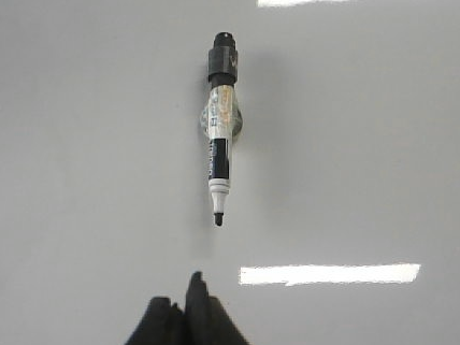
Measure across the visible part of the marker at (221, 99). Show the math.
True size ≈ 11.2 cm
Endpoints: (217, 36), (227, 194)
Apparent size = sqrt((227 - 217)^2 + (194 - 36)^2) = 158 px
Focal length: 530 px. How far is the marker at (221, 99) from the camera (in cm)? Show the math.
Depth = focal length * true size / apparent size = 530 * 11.2 / 158 = 37.6 cm
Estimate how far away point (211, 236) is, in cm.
36.6
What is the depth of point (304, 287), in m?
0.35
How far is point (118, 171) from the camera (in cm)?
37.8
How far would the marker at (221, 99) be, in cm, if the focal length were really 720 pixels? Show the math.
Depth = focal length * true size / apparent size = 720 * 11.2 / 158 = 51.0 cm
